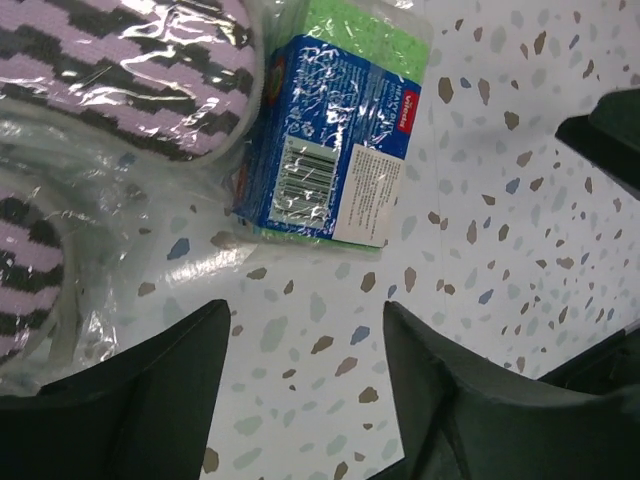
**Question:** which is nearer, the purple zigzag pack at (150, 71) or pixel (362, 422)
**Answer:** The closer one is the purple zigzag pack at (150, 71).

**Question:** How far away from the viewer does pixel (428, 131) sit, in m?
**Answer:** About 0.292m.

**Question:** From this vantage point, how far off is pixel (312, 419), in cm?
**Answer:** It's roughly 29.7cm from the lens.

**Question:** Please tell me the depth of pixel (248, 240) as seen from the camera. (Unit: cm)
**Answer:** I'd estimate 24.7cm.

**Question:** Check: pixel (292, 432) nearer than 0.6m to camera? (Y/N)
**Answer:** Y

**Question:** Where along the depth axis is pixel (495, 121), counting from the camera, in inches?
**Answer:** About 12.6in from the camera.

